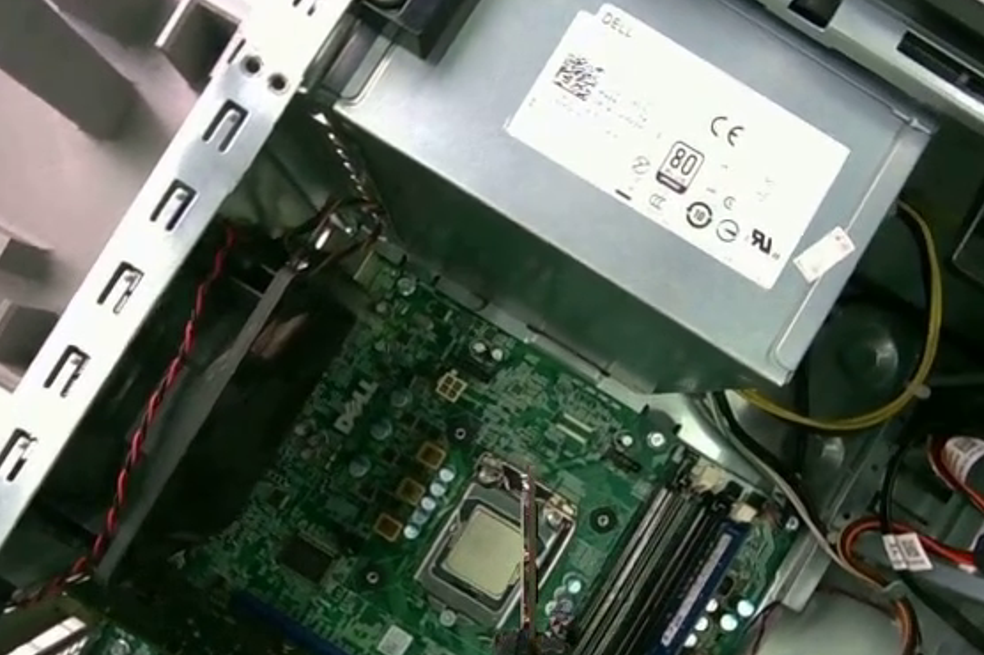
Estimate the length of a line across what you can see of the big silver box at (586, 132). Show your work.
Actual size ≈ 11.6 cm
Endpoints: (448, 49), (841, 285)
Size in the image = sqrt((841 - 448)^2 + (285 - 49)^2) = 458 px
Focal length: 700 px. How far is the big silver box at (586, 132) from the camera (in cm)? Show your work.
Distance = focal length * actual size / size in the image = 700 * 11.6 / 458 = 17.7 cm
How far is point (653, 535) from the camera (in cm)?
31.0
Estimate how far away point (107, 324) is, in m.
0.157
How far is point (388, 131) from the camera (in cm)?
17.5
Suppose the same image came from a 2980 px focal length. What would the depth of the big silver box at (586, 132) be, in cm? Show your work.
Distance = focal length * actual size / size in the image = 2980 * 11.6 / 458 = 75.5 cm
